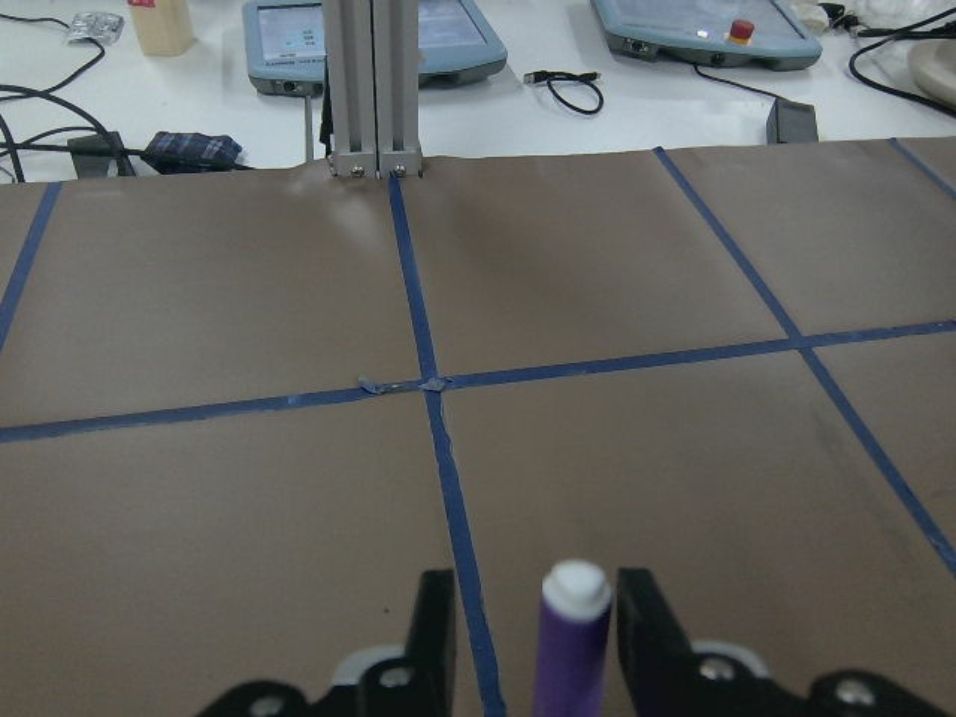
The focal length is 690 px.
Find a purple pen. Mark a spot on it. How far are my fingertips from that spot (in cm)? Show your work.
Where the fingertips would meet: pixel (535, 609), depth ≈ 16.0 cm
Purple pen: pixel (575, 590), depth ≈ 15.8 cm
Forward = object depth - fingertip depth = 15.8 - 16.0 = -0.2 cm
Right of the fingertips ≈ 0.9 cm
Down from the fingertips ≈ -0.5 cm
Straight-line distance = √(forward² + right² + down²) = √((-0.2)² + 0.9² + (-0.5)²) = 1.0 cm
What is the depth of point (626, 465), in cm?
37.6
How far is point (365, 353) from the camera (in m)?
0.42
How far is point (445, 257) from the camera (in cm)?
48.7
